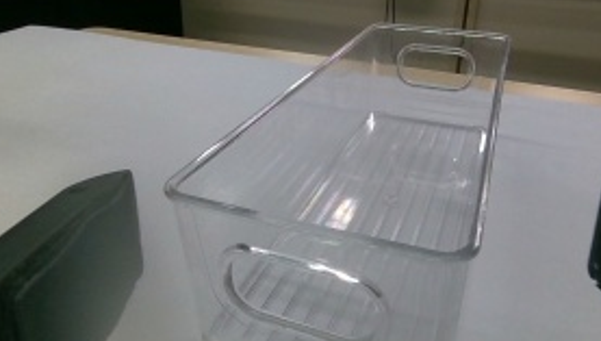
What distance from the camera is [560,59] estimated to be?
1.373 metres

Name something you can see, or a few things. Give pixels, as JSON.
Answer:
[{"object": "clear plastic bin", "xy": [372, 179]}]

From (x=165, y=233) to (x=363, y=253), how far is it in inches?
5.87

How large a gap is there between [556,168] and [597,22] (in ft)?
4.151

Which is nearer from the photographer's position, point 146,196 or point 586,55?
point 146,196

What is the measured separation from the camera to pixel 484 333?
0.192 metres

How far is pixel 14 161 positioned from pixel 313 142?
0.211m

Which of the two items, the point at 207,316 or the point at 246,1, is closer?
the point at 207,316

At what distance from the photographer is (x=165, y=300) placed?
213 mm

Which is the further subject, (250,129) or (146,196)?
(146,196)

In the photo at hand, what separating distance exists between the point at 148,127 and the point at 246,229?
0.823 ft

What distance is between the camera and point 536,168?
305 millimetres

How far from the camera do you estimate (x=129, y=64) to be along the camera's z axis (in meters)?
0.512

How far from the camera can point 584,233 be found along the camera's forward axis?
24.5 centimetres

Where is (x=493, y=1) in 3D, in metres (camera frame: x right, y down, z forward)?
(0.579, -0.507, 1.370)

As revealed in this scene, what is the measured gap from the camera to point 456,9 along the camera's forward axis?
4.666 ft

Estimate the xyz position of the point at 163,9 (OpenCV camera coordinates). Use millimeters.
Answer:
(-401, -474, 1391)

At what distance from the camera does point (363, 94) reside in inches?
13.74
